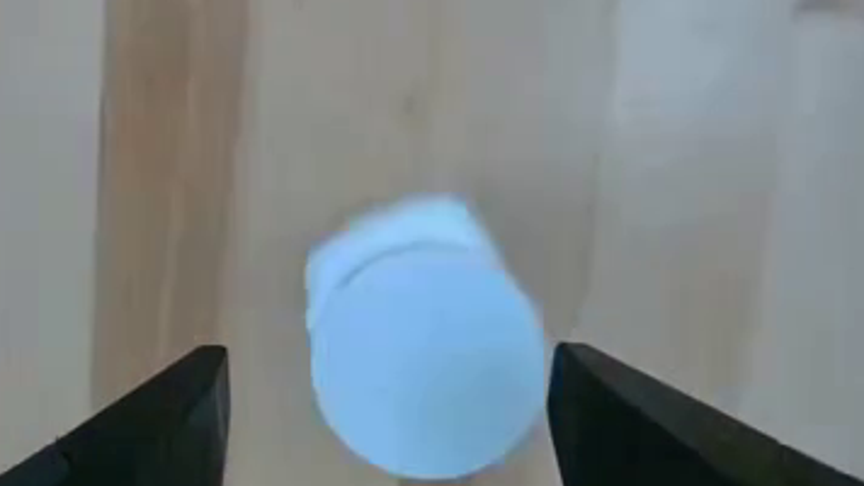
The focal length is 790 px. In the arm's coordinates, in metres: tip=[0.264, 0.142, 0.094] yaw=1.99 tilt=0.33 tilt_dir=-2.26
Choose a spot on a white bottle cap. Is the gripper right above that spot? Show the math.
White bottle cap: at (425, 355)
Spot straight below the gripper: (399, 353)
Offset right in the image ~ 0.004 m
Offset up in the image ~ -0.001 m
Image right, in the arm's axes = (cos(yaw), sin(yaw)) = (cos(1.99), sin(1.99)) = (-0.407, 0.913)
Image up, in the arm's axes = (-sin(yaw), cos(yaw)) = (-0.913, -0.407)
Move = offset right * image right + offset up * image up = 0.004 * (-0.407, 0.913) + (-0.001) * (-0.913, -0.407) = (-0.001, 0.004) m
Goal = tip + move = (0.264, 0.142) + (-0.001, 0.004) = (0.263, 0.146) m
Length of the move = sqrt((-0.001)**2 + 0.004**2) = 0.004 m
Lined up (within 0.02 m)? 0.004 < 0.02, so yes
